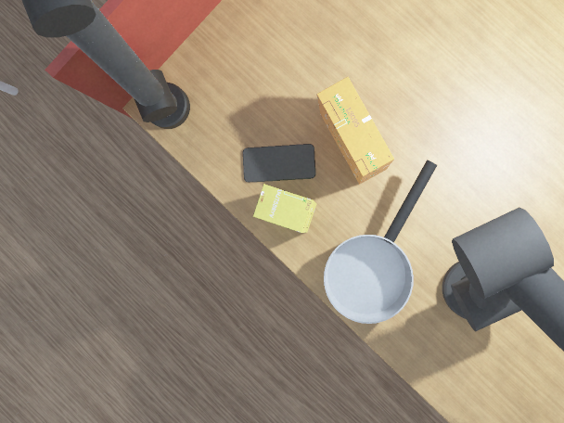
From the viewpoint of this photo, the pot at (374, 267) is 4.1 feet away.
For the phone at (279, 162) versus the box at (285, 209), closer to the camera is the box.
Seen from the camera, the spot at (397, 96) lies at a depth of 4.1 feet.
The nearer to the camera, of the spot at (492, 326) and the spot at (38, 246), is the spot at (492, 326).
